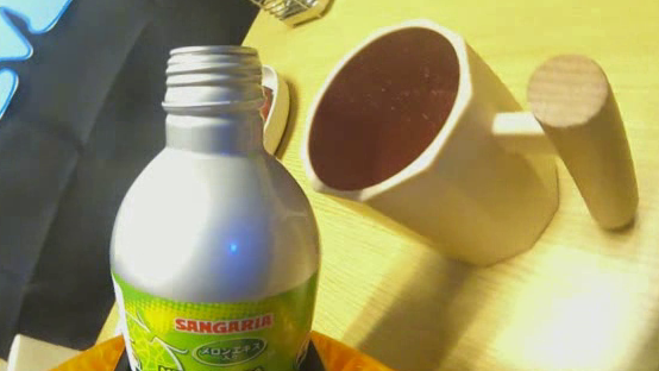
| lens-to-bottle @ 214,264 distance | 0.085 m |
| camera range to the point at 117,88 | 0.630 m |
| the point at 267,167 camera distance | 0.102 m |
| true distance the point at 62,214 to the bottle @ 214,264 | 0.671 m |
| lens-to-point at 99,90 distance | 0.610 m |
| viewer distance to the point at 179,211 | 0.087 m |
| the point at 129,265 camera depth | 0.087 m |
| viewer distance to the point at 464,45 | 0.135 m |
